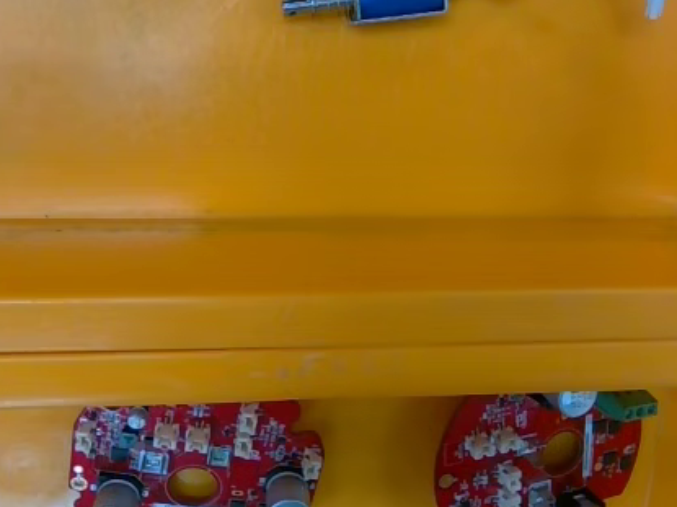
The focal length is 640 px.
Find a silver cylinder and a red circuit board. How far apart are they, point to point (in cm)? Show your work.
Silver cylinder: pixel (286, 499), depth: about 22.6 cm
Red circuit board: pixel (501, 460), depth: about 24.0 cm
Offset in the image plane: about 8.2 cm
Depth offset = 24.0 - 22.6 = 1.4 cm
Distance = sqrt(offset in the image plane^2 + depth offset^2) = sqrt(8.2^2 + 1.4^2) = 8.3 cm
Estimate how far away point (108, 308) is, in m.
0.161
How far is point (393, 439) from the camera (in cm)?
24.8
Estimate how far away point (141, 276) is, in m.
0.175
